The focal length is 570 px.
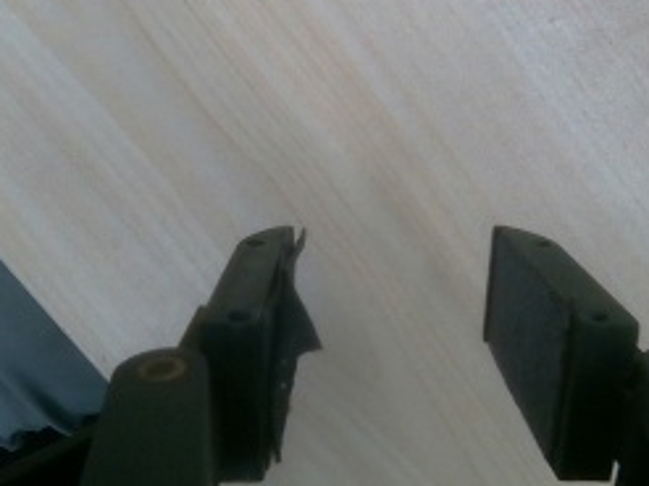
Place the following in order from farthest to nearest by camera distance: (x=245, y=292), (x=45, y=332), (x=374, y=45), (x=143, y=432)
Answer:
1. (x=45, y=332)
2. (x=374, y=45)
3. (x=245, y=292)
4. (x=143, y=432)

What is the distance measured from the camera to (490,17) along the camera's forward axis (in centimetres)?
13.4

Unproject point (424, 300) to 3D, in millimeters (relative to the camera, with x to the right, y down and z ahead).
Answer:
(27, 15, 151)

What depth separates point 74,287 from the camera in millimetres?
159

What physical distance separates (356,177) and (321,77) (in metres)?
0.03

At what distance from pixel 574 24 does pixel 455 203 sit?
50 mm

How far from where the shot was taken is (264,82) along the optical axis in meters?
0.14

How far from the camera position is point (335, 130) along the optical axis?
5.65 inches

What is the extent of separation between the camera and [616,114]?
0.14 m

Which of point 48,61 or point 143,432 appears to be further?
point 48,61

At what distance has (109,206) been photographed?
0.15 metres

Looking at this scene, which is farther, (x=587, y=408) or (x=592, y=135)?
(x=592, y=135)

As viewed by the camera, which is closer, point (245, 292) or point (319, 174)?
point (245, 292)

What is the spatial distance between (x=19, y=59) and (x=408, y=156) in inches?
4.03

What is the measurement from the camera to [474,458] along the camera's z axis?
0.16 m

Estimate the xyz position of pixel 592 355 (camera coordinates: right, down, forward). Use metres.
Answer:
(0.033, 0.014, 0.070)

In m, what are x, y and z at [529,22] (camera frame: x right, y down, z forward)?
(0.049, -0.053, 0.133)

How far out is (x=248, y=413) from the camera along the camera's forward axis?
0.249 ft

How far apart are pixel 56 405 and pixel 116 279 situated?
0.10 meters

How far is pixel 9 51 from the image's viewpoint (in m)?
0.15

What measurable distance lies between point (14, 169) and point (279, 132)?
2.84 inches

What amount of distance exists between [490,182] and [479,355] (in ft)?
0.15

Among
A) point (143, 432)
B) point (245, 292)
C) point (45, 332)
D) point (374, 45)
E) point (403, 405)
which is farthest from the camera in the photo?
point (45, 332)
